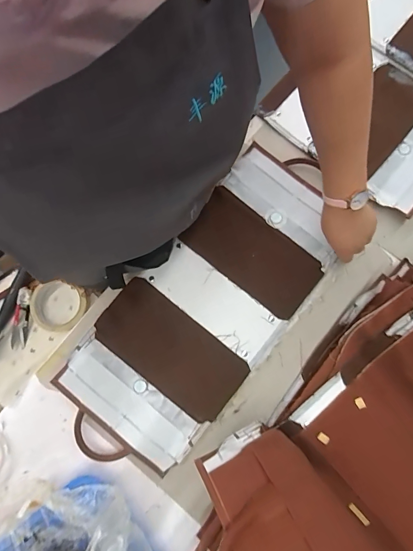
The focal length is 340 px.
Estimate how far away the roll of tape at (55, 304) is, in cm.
58.9
